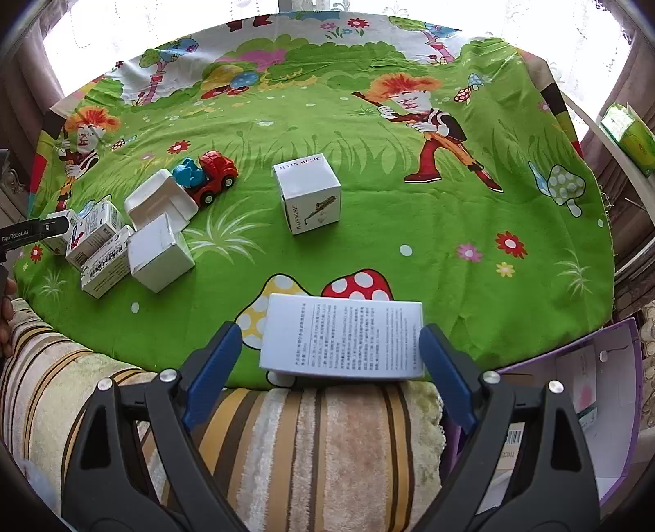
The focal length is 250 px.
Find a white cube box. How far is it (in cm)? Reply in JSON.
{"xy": [307, 192], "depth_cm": 16.4}
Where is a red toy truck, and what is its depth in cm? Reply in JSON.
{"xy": [213, 176], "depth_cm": 20.8}
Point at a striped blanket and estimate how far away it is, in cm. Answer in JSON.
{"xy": [307, 450], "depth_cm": 8.2}
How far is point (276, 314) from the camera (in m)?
0.127
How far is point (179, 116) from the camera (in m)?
0.333
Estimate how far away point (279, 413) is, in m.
0.103
